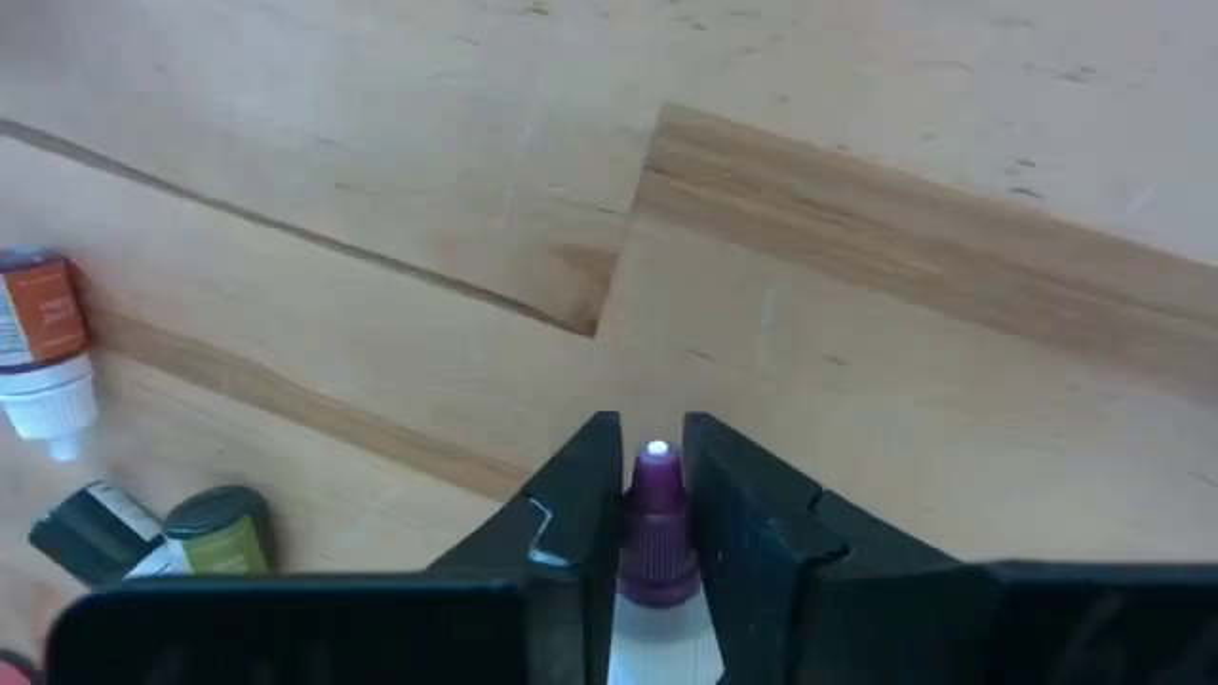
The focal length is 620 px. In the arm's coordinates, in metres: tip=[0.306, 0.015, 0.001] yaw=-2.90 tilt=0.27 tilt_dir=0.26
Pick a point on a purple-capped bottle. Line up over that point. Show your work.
Purple-capped bottle: at (655, 518)
Going straight down, the gripper lands at: (667, 447)
Offset right in the image ≈ 0.001 m
Offset up in the image ≈ -0.002 m
Image right, in the arm's axes = (cos(yaw), sin(yaw)) = (cos(-2.90), sin(-2.90)) = (-0.971, -0.239)
Image up, in the arm's axes = (-sin(yaw), cos(yaw)) = (0.239, -0.971)
Move = offset right × image right + offset up × image up = 0.001 × (-0.971, -0.239) + (-0.002) × (0.239, -0.971) = (-0.001, 0.002) m
Goal = tip + move = (0.306, 0.015) + (-0.001, 0.002) = (0.305, 0.017) m
Distance to move = √((-0.001)² + 0.002²) = 0.002 m
Lined up to begin with (within 0.02 m)? 0.002 < 0.02, so yes
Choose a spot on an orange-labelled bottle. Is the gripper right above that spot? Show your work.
Orange-labelled bottle: at (39, 352)
Going straight down, the gripper lands at: (667, 447)
Offset right in the image ≈ -0.131 m
Offset up in the image ≈ 0.009 m
Image right, in the arm's axes = (cos(yaw), sin(yaw)) = (cos(-2.90), sin(-2.90)) = (-0.971, -0.239)
Image up, in the arm's axes = (-sin(yaw), cos(yaw)) = (0.239, -0.971)
Move = offset right × image right + offset up × image up = -0.131 × (-0.971, -0.239) + 0.009 × (0.239, -0.971) = (0.129, 0.023) m
Goal = tip + move = (0.306, 0.015) + (0.129, 0.023) = (0.435, 0.038) m
Distance to move = √(0.129² + 0.023²) = 0.131 m
Lined up (within 0.02 m)? 0.131 ≥ 0.02, so no
